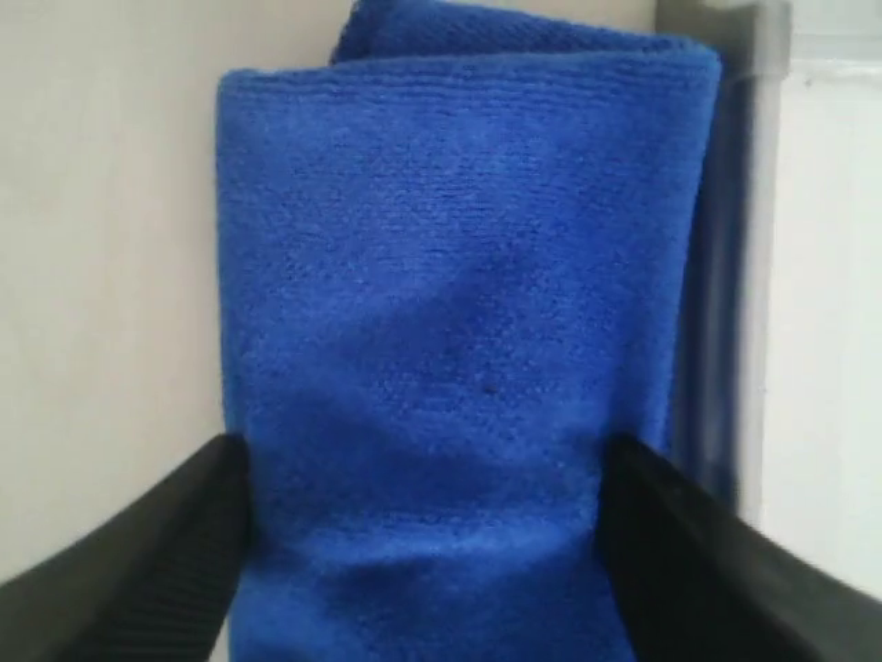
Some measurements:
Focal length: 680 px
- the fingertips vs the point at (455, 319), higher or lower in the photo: lower
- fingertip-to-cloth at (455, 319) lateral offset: right by 0.3 centimeters
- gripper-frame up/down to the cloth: up by 3.3 centimeters
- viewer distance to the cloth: 10.6 centimeters
